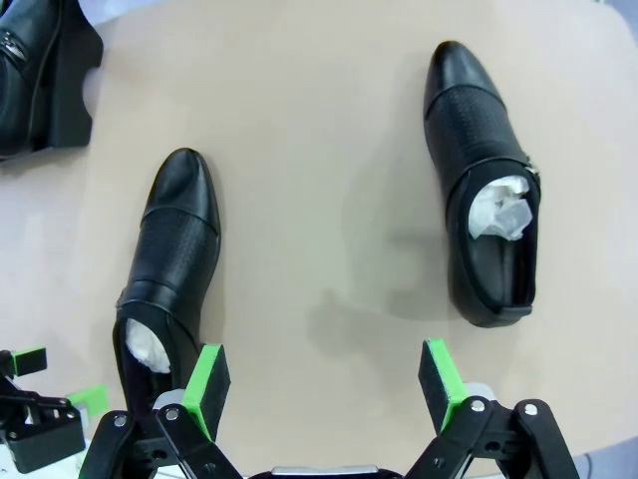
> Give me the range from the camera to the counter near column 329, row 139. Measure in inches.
13.7
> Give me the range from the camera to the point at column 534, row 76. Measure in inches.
12.8
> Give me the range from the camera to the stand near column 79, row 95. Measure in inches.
13.9
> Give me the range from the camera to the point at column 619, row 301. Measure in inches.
12.0
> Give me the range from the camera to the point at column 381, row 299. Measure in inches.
13.3
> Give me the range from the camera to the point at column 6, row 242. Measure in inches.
15.7
